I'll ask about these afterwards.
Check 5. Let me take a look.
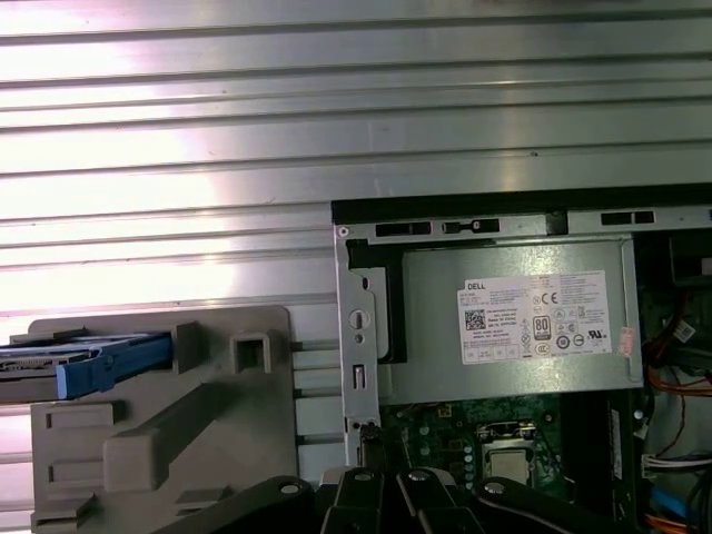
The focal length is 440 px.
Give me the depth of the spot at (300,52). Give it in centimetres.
38.6
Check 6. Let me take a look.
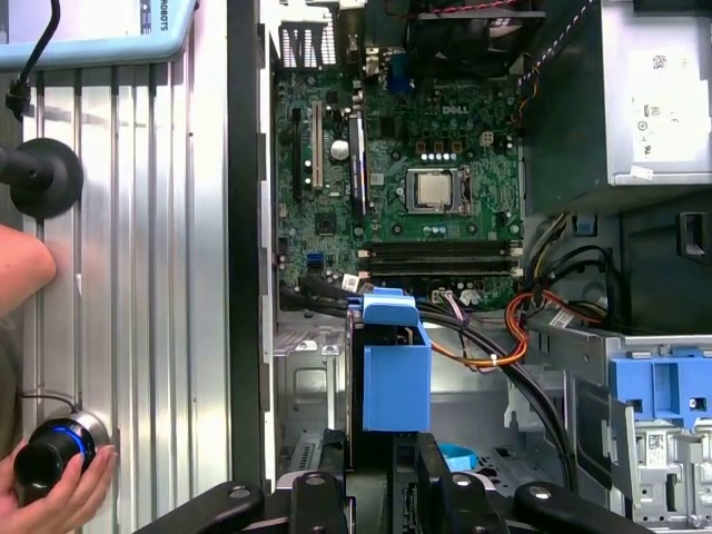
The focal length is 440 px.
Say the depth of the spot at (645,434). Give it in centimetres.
29.2
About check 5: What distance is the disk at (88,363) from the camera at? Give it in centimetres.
22.3
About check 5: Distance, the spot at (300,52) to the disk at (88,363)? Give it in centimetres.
30.3
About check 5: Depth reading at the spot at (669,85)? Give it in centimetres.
39.4
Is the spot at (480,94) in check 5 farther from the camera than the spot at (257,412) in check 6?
Yes
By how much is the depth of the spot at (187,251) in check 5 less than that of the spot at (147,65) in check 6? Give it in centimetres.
8.2
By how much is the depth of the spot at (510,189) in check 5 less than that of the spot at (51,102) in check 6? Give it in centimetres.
7.4
